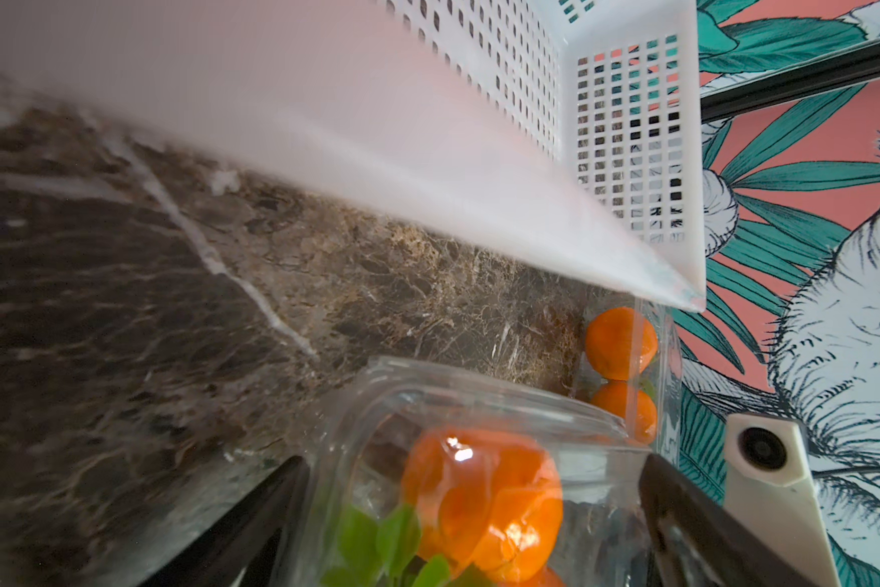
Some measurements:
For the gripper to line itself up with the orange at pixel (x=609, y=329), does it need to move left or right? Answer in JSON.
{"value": "right"}

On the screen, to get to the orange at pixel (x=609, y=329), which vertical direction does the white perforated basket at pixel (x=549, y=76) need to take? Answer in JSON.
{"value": "down"}

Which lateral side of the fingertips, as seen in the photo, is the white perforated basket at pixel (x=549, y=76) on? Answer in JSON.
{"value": "right"}

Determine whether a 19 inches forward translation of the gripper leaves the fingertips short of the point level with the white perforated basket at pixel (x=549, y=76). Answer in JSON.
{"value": false}

